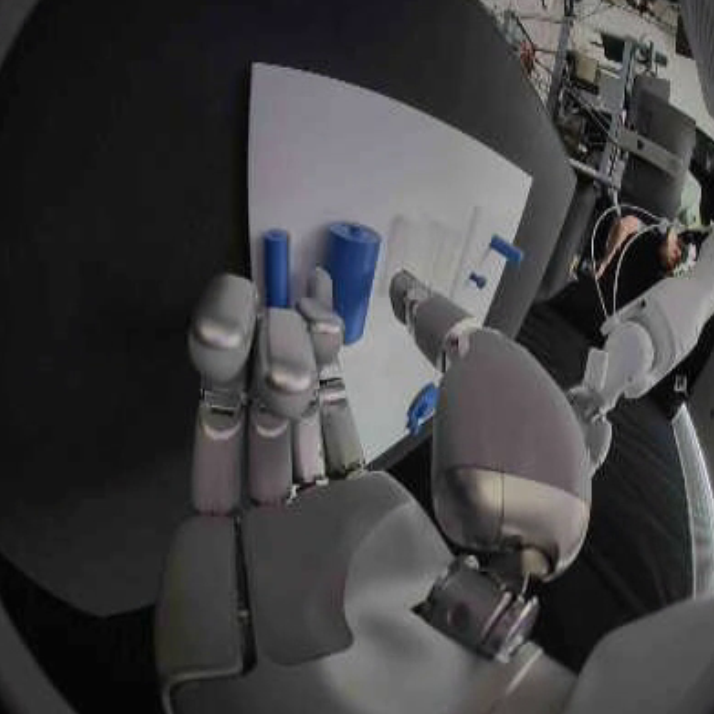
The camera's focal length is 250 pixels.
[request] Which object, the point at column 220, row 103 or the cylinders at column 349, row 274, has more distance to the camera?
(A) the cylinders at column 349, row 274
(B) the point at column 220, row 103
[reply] (A)
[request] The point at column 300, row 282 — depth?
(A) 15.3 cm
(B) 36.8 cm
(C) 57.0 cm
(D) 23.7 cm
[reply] (A)
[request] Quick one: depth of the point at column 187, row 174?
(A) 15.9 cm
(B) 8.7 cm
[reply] (B)
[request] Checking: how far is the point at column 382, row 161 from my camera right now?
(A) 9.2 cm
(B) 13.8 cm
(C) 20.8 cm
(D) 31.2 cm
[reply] (B)
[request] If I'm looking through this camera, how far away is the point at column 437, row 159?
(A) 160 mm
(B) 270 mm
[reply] (A)
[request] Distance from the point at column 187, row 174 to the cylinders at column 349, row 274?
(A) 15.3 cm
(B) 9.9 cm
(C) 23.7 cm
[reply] (B)
